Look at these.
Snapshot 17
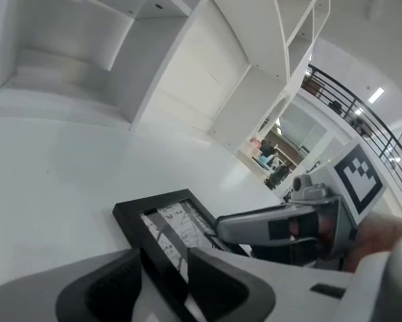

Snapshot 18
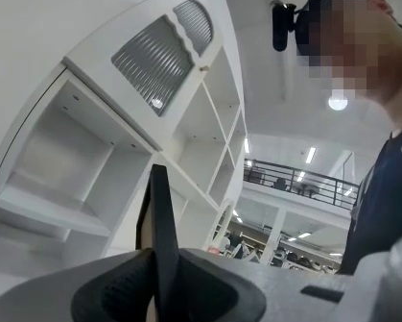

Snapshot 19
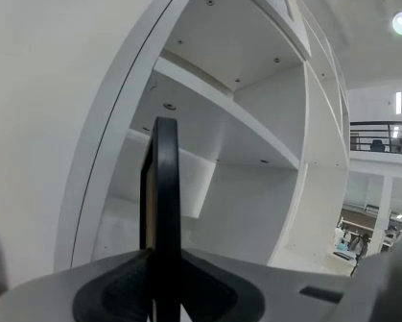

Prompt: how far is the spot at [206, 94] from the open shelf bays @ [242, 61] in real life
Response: 11.8 inches

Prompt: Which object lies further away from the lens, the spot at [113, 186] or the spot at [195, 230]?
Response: the spot at [195, 230]

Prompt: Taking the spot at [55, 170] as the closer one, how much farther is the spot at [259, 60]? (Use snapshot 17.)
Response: 24.6 inches

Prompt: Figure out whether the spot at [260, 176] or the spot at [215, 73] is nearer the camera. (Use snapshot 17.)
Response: the spot at [215, 73]

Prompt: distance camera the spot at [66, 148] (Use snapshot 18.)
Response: 13.4 inches

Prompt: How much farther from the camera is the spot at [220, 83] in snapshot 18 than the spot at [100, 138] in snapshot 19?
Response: 30.8 inches

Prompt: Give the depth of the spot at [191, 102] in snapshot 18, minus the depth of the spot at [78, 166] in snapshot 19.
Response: 22.2 inches

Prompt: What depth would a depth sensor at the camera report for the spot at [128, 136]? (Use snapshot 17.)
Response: 9.9 inches

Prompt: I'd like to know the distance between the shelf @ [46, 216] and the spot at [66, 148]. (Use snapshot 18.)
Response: 11.1 inches

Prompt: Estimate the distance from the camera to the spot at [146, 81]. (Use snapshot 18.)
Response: 12.1 inches

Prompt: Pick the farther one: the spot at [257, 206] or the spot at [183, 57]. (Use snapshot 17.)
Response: the spot at [183, 57]

